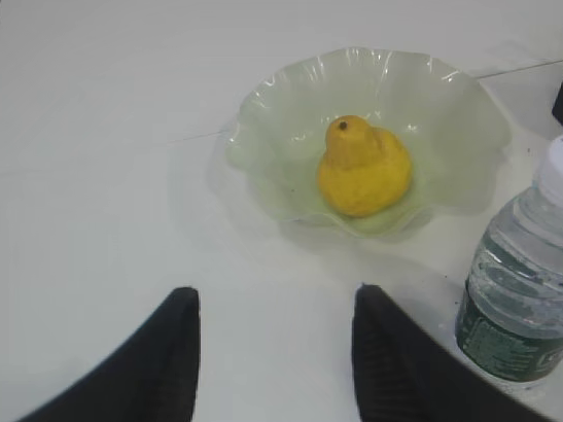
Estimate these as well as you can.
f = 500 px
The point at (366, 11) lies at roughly 24.3 inches from the camera.
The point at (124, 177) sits 18.9 inches from the camera.
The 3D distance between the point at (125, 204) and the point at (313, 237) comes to 7.0 inches.
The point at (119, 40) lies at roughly 25.2 inches from the camera.
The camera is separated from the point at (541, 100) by 19.2 inches.
